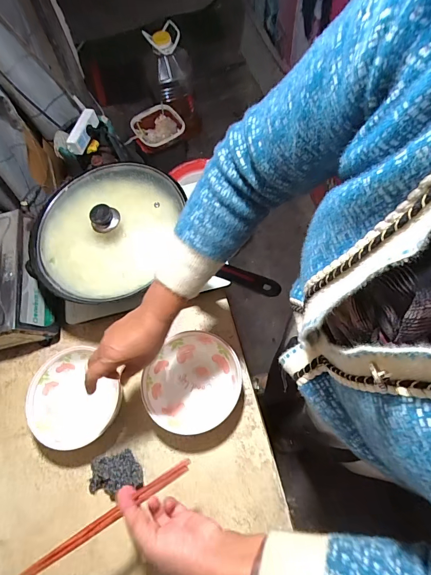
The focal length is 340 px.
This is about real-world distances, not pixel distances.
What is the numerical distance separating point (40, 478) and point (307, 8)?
5.178 feet

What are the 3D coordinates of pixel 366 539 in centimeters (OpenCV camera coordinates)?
(15.4, 25.6, 35.0)

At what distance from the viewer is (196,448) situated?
609 millimetres

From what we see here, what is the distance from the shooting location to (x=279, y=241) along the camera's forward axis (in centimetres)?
155.2

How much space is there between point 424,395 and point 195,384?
474mm

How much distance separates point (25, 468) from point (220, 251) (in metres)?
0.55

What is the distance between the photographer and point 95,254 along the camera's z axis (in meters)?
0.67

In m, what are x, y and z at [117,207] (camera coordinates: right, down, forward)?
(-0.191, -0.155, 0.670)

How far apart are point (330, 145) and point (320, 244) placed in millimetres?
84

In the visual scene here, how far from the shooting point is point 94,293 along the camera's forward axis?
62.8 cm

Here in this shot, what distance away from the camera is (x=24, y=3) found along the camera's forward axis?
1363 millimetres

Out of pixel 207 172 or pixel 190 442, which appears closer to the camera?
pixel 207 172

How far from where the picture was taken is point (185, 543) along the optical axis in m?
0.37

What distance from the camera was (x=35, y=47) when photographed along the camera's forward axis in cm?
139.4

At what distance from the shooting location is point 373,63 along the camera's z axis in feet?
0.70

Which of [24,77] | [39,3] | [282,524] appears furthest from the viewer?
[39,3]

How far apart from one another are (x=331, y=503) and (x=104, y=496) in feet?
3.00

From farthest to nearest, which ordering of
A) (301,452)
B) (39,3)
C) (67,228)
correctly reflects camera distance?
(39,3), (301,452), (67,228)

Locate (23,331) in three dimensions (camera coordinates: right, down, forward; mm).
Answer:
(-368, 85, 661)

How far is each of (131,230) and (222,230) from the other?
0.30 meters

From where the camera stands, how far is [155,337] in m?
0.47

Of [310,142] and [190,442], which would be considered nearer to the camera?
[310,142]

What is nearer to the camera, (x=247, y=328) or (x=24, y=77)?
(x=24, y=77)
